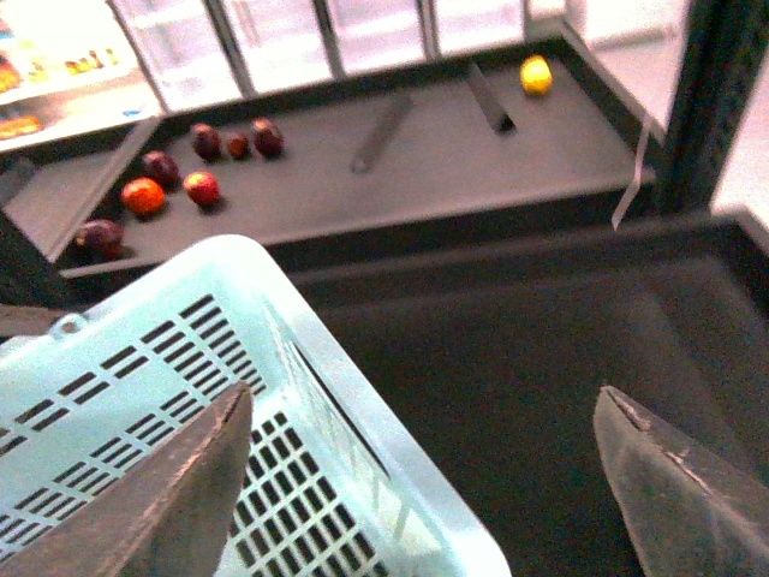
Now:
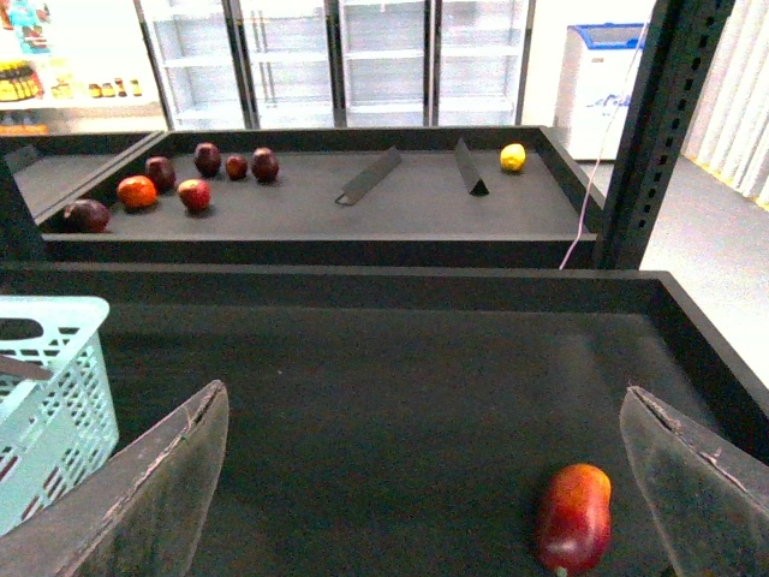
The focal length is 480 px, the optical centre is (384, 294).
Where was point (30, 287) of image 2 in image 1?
hidden
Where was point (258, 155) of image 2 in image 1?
[258, 130]
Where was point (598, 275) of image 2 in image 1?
[665, 228]
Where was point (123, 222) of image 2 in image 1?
[137, 234]
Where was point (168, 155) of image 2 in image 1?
[165, 143]
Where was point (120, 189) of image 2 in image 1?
[126, 198]
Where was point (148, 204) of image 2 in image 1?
[157, 207]
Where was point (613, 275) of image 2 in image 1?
[682, 224]
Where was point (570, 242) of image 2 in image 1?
[625, 188]
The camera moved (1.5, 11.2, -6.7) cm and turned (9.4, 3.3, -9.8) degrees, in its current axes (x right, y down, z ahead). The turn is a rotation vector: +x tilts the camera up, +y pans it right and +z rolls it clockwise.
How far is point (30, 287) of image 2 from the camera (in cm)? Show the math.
Match in image 1: hidden, so can't triangulate
Depth by eye ≈ 84.6 cm
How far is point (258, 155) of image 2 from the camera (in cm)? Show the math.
Match in image 1: (258, 130)
Lens distortion: small
With the camera's turn undone = (258, 130) rotated by (-9.4, -3.3, 9.8) degrees = (257, 191)
Shift in y = 191 − 155 = 36 px
Pixels from centre = 191 − 294 = -103 px
Depth = (focal length × move down − pixels from centre × move ahead) ÷ shift = (480 × 11.2 − (-103) × (-6.7)) ÷ 36 = (5376 − 690.1) ÷ 36 = 4685.9 ÷ 36 = 130.2 cm
